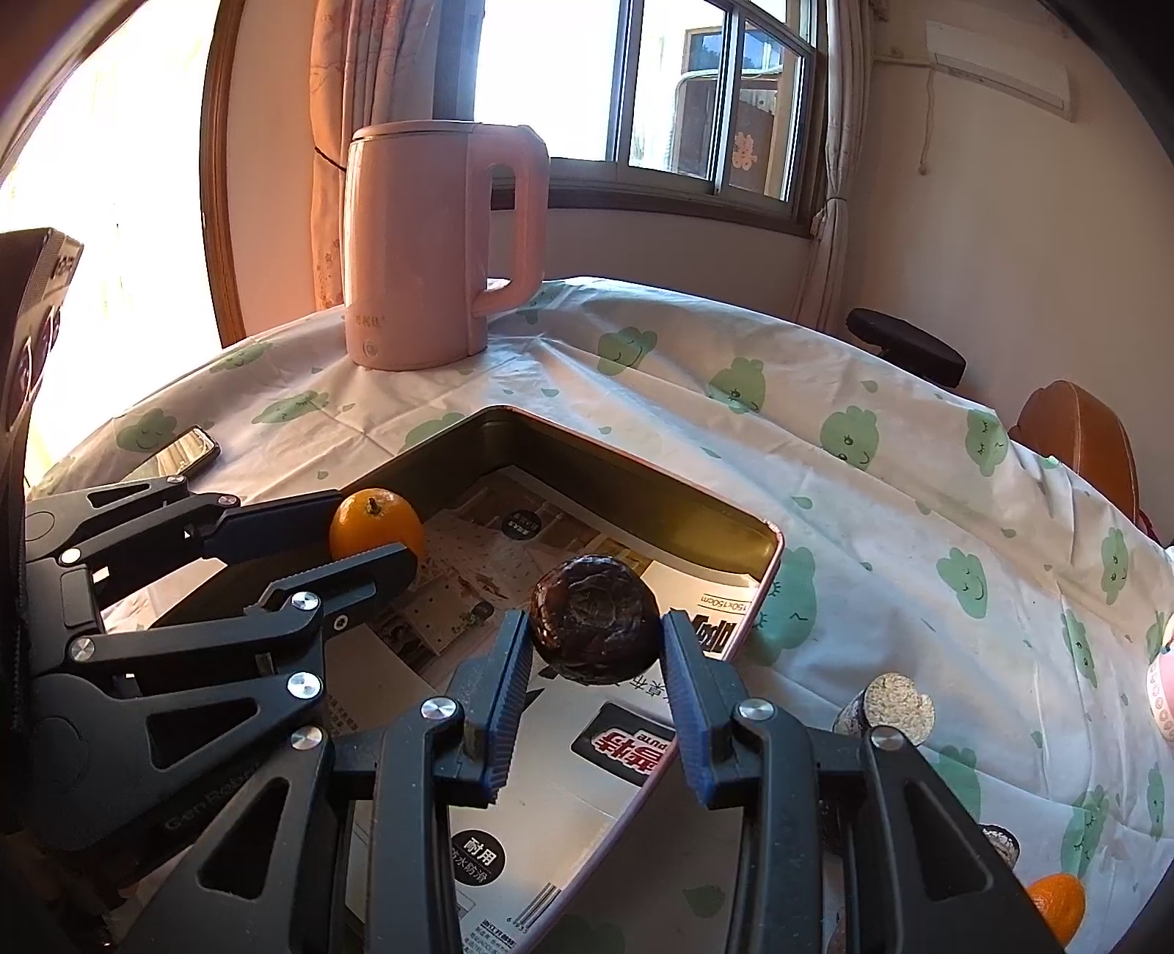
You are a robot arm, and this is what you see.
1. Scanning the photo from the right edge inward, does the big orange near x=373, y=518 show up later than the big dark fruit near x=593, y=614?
yes
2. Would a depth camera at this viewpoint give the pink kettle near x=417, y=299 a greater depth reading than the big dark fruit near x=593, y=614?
yes
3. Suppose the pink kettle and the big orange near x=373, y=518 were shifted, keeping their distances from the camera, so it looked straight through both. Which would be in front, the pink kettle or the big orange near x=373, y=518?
the big orange
